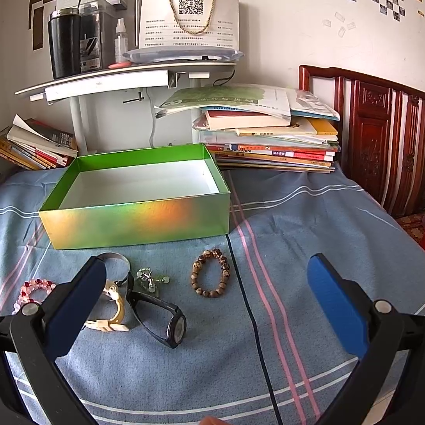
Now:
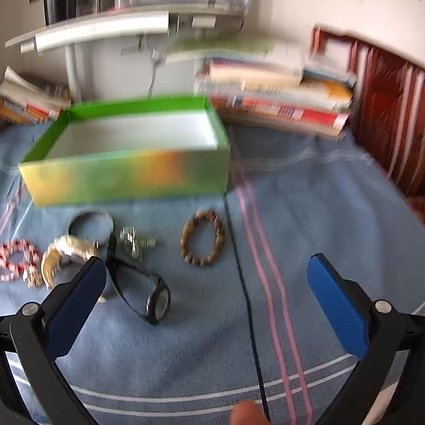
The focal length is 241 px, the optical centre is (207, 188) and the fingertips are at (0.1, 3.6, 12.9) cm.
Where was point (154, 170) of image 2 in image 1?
[162, 215]
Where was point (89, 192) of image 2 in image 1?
[105, 237]
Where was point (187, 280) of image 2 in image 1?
[199, 310]
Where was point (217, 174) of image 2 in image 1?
[219, 216]
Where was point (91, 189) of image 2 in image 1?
[106, 233]
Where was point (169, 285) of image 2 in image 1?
[184, 313]
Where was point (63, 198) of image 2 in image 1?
[80, 243]
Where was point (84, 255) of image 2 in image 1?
[107, 291]
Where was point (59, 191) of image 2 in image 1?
[77, 236]
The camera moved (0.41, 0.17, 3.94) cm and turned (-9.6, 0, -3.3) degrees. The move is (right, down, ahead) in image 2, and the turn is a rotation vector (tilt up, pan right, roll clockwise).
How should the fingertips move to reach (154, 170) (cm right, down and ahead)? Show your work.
In image 1: (162, 215)
Lens distortion: small
Without the rotation = (162, 215) rotated by (9.6, 0, 3.3) degrees = (162, 172)
Disparity in x = 162 - 154 = 8 px, too small to triangulate
Estimated depth ≈ 27.8 cm
Right of the camera = (x - centre x) × depth / focal length = (154 - 207) × 27.8 / 241 = -6.1 cm
Down from the camera = (y - centre y) × depth / focal length = (170 - 188) × 27.8 / 241 = -2.1 cm
From the fingertips = (right, down, depth) - fingertips = (-6.1, -2.1, 27.8) - (0.1, 3.6, 12.9) = (-6.2, -5.7, 14.9) cm
Between the fingers? no
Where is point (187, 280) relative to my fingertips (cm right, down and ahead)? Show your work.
In image 1: (199, 310)
Lens distortion: too large to triangulate
Estimated depth ≈ 22.2 cm
Right of the camera ≈ -2.0 cm
Down from the camera ≈ 8.9 cm
From the fingertips = (right, down, depth) - fingertips = (-2.0, 8.9, 22.2) - (0.1, 3.6, 12.9) = (-2.1, 5.3, 9.3) cm
Between the fingers? no
